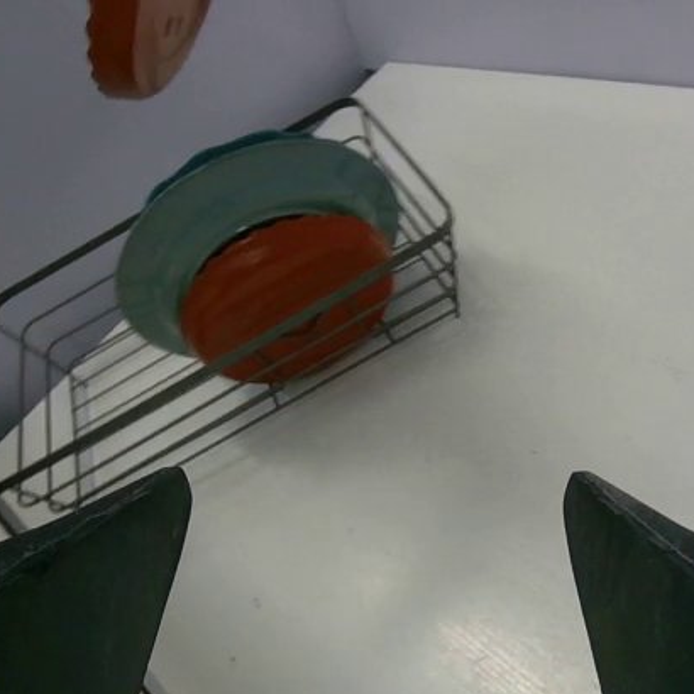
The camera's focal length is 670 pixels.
> To centre the red-orange plate at <141, 38>, which direction would be counterproductive to pan, left or right?
right
> Would the centre of the photo get closer to the red-orange plate at <141, 38> if the red-orange plate at <141, 38> were nudged slightly leftward?
no
